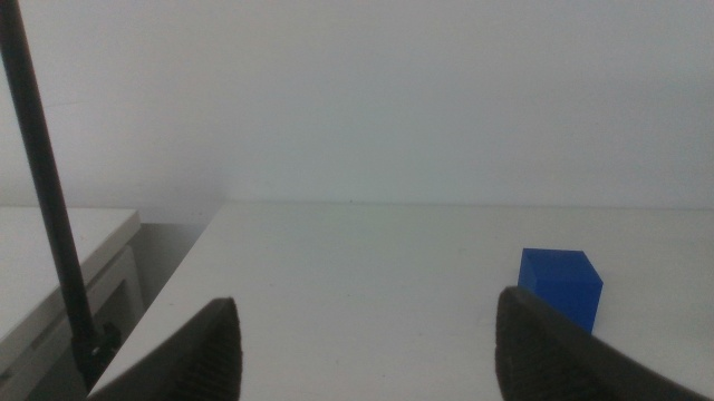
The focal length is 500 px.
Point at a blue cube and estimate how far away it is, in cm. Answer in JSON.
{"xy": [560, 289], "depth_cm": 39.0}
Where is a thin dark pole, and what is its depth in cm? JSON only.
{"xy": [45, 189], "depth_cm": 43.7}
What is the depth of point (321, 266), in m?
0.528
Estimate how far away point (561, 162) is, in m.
0.629
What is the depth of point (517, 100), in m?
0.603
